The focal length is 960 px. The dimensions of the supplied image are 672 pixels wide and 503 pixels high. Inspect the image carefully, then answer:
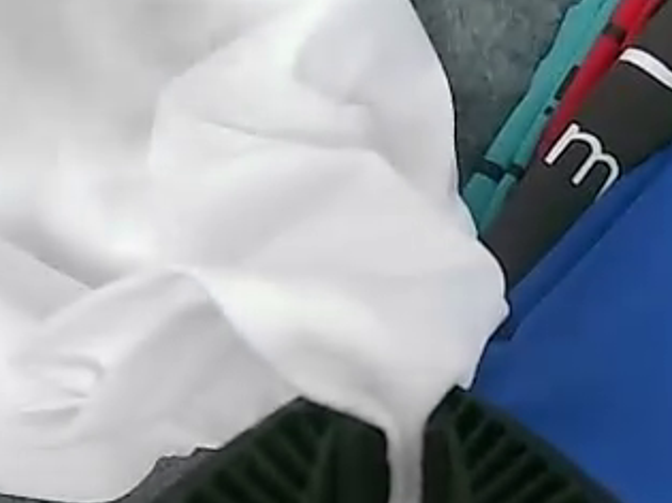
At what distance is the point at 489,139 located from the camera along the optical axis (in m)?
0.281

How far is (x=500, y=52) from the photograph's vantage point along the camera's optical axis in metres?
0.283

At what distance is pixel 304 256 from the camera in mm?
142

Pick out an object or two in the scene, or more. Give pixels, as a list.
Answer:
- white shirt [84, 133]

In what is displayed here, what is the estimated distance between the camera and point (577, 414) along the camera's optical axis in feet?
0.724

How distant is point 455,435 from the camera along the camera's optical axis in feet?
0.395

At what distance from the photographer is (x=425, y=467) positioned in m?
0.124

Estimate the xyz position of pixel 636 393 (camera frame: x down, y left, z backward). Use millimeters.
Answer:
(34, -71, -222)

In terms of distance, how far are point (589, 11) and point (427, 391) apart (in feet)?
0.604

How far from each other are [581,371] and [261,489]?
0.129 m

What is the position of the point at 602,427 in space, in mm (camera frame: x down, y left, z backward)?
(42, -63, -221)

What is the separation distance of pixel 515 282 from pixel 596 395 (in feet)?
0.115

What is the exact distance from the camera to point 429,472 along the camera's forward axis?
0.123 metres

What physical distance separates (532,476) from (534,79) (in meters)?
0.189

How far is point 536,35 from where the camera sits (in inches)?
11.27
